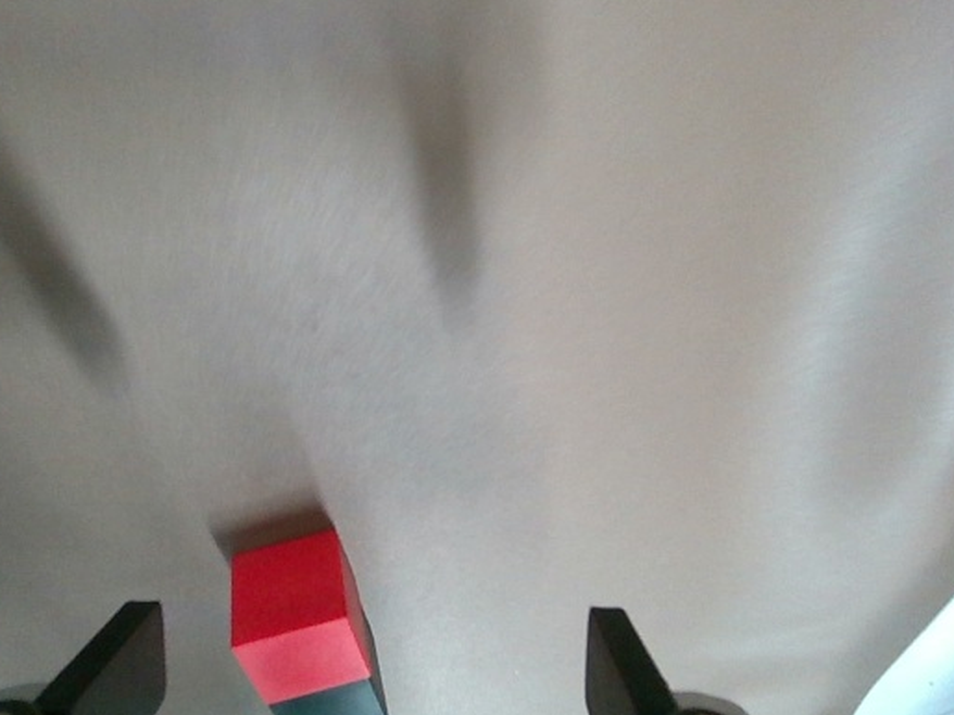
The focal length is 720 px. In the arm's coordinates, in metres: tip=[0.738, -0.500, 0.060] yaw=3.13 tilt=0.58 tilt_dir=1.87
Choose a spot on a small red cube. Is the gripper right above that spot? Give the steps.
Small red cube: pixel (299, 630)
Going straight down, the gripper lands at: (342, 459)
Error right in the picture: about -0.019 m
Error up in the picture: about -0.024 m
Picture right, in the arm's axes = (cos(yaw), sin(yaw)) = (cos(3.13), sin(3.13)) = (-1.000, 0.012)
Picture up, in the arm's axes = (-sin(yaw), cos(yaw)) = (-0.012, -1.000)
Move = error right * picture right + error up * picture up = -0.019 * (-1.000, 0.012) + (-0.024) * (-0.012, -1.000) = (0.019, 0.024) m
Target = tip + move = (0.738, -0.500) + (0.019, 0.024) = (0.757, -0.476) m
Distance to move = sqrt(0.019^2 + 0.024^2) = 0.031 m
Lined up (within 0.02 m)? 0.031 >= 0.02, so no
